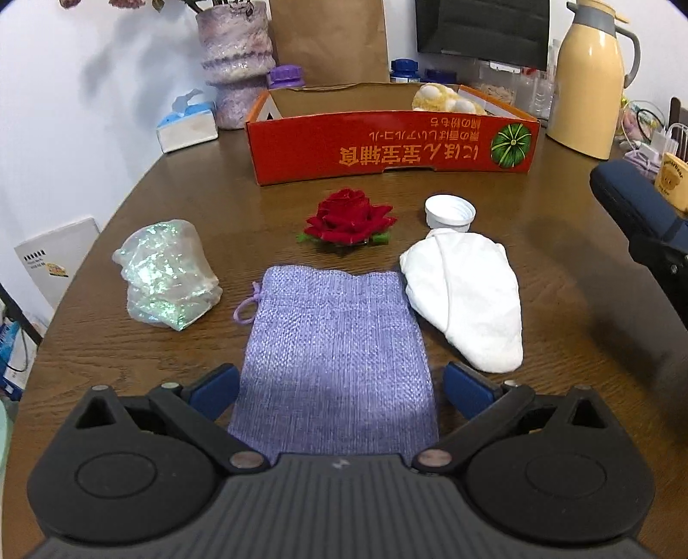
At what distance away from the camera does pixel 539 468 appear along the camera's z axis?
4.8cm

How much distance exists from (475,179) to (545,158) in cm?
19.0

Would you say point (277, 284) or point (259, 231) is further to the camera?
point (259, 231)

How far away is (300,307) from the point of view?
17.9 centimetres

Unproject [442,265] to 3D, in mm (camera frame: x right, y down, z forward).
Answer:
(62, -13, 191)

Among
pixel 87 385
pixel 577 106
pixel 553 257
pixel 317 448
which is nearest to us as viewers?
pixel 317 448

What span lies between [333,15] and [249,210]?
0.428 metres

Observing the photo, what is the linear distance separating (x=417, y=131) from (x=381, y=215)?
0.133 m

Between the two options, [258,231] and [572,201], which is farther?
[572,201]

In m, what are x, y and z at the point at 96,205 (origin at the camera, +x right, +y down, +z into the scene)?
(-0.647, -0.215, 0.641)

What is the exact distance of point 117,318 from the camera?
19.2 centimetres

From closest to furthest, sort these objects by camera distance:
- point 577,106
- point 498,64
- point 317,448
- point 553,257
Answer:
1. point 317,448
2. point 553,257
3. point 577,106
4. point 498,64

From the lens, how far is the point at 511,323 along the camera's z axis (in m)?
0.163

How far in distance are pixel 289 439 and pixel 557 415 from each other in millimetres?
108

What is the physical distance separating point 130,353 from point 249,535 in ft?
0.590

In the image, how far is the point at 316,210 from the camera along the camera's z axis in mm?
274

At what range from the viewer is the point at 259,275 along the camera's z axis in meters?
0.216

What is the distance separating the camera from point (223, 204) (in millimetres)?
296

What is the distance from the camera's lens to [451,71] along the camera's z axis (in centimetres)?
53.2

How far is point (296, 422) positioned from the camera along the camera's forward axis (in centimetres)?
13.6

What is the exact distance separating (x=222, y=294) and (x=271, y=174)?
0.508 feet

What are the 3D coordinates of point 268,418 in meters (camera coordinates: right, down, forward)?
(-0.034, 0.061, 0.138)

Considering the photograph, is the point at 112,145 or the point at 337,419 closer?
the point at 337,419
